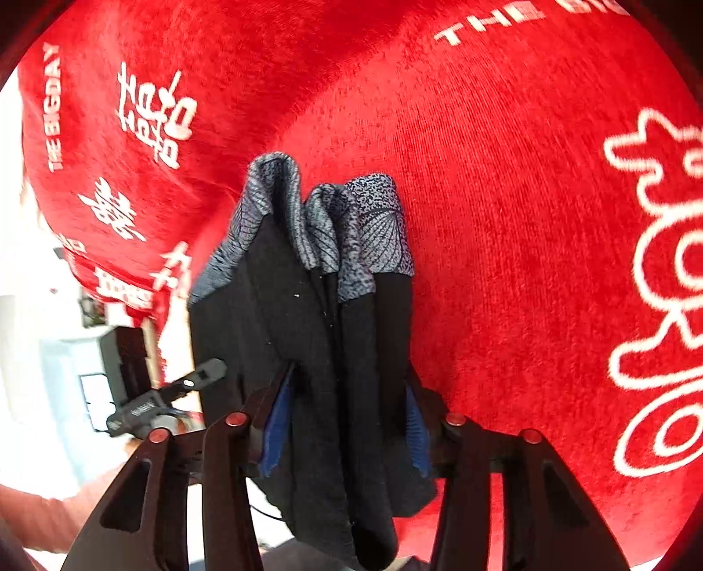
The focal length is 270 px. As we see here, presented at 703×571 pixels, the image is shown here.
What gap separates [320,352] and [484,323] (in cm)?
7.8

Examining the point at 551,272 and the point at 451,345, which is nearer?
the point at 551,272

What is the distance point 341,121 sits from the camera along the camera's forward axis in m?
0.19

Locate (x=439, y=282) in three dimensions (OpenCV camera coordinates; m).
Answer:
(0.048, -0.008, 0.135)

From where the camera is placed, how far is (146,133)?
0.814 ft

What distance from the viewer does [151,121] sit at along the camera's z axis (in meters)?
0.23

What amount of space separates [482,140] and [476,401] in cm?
13.5

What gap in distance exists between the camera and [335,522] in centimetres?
9.8

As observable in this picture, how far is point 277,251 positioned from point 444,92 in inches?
5.51

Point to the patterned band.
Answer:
(352, 229)

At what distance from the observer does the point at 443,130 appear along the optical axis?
0.13 meters

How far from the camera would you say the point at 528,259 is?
10.1 centimetres

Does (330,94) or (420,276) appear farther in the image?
(330,94)

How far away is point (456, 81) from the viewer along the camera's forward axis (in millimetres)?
114

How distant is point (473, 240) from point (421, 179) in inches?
1.93

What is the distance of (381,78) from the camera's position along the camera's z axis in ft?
0.52

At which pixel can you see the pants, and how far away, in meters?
(317, 334), 0.110 meters

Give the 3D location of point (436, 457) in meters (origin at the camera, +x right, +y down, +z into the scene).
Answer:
(0.026, 0.046, 0.066)

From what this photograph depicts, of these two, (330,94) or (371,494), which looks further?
(330,94)
